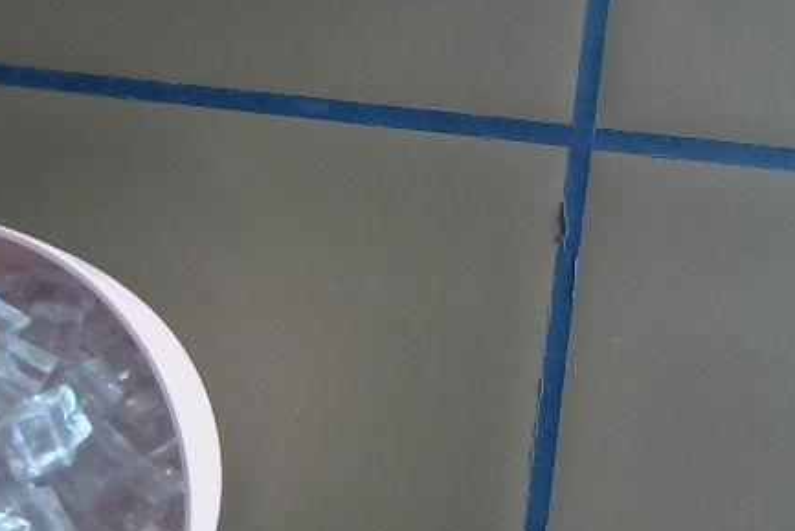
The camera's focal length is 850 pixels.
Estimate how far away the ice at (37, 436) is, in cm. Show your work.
Physical span ≈ 3.1 cm
Edge pixels: (8, 451), (82, 414)
Span in pixels = √((82 − 8)² + (451 − 414)²) = 83 px
Depth = focal length × physical span ÷ span in pixels = 850 × 3.1 ÷ 83 = 31.7 cm
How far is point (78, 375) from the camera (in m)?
0.324
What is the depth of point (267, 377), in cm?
38.4
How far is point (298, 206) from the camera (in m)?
0.390
